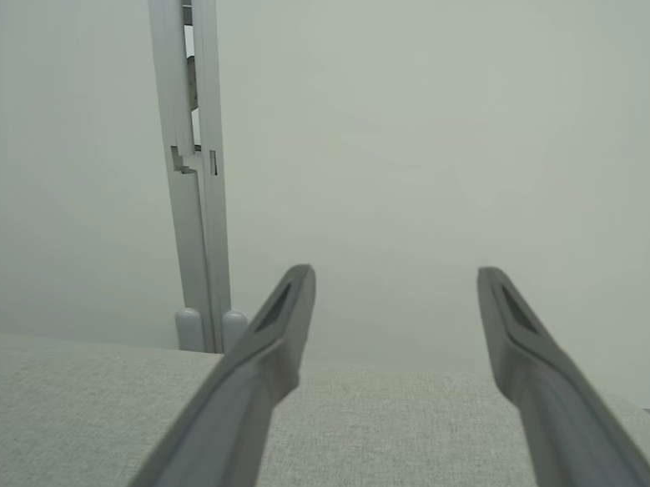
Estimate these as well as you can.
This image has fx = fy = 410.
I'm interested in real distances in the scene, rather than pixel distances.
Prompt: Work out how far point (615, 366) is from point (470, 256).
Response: 35.0 centimetres

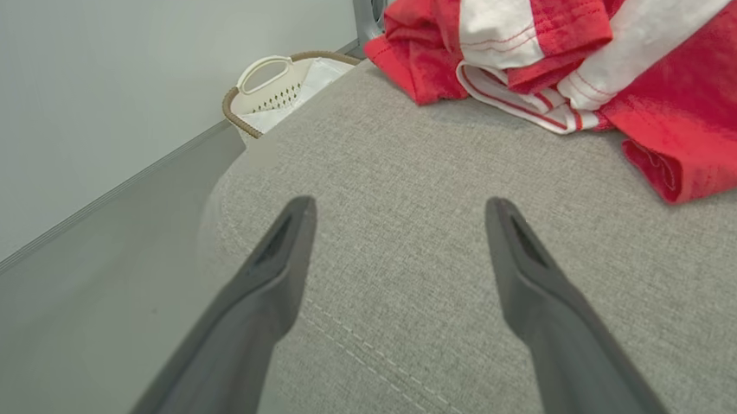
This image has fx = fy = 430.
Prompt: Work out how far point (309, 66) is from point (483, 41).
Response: 56.5 centimetres

